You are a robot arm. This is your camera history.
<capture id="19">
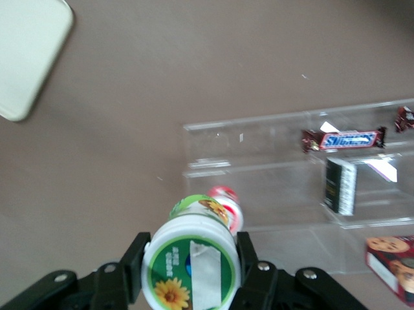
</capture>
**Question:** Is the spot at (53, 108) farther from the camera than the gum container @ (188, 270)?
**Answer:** Yes

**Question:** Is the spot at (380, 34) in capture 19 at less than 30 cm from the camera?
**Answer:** No

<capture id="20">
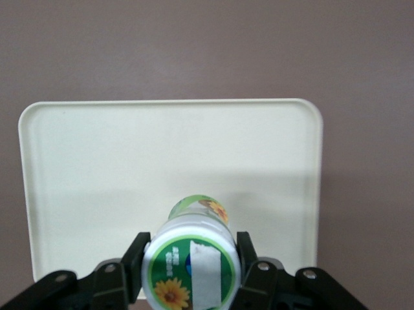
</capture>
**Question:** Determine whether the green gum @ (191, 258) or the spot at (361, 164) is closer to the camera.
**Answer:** The green gum @ (191, 258)

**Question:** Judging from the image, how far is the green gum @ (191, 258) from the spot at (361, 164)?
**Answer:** ~28.9 cm

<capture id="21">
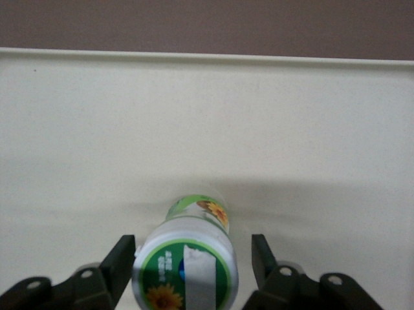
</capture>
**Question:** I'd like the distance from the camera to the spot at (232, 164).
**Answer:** ~20.4 cm

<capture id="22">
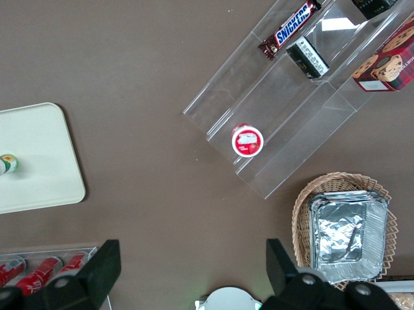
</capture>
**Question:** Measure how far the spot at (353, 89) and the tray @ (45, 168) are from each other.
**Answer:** ~73.2 cm

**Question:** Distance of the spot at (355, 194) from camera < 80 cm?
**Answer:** Yes

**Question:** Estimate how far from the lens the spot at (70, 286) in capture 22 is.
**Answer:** ~9.4 cm

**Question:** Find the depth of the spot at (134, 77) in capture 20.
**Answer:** ~31.7 cm

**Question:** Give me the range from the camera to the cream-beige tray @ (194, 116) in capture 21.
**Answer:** ~20.2 cm

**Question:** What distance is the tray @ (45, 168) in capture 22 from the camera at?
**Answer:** ~64.9 cm

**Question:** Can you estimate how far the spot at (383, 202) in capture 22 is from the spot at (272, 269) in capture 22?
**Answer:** ~54.6 cm

